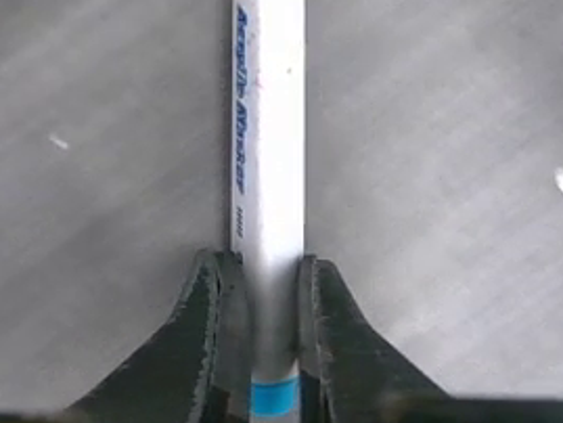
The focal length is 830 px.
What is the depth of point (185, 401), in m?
0.083
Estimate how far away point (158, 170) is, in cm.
15.2
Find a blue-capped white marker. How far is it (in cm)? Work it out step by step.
Position in the image: (268, 179)
Opposite edges: (233, 102), (304, 102)
Size in pixels = 304 - 233 = 71 px
Actual size ~ 1.2 cm
Distance = focal length * actual size / size in pixels = 830 * 1.2 / 71 = 14.0 cm
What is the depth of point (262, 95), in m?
0.142
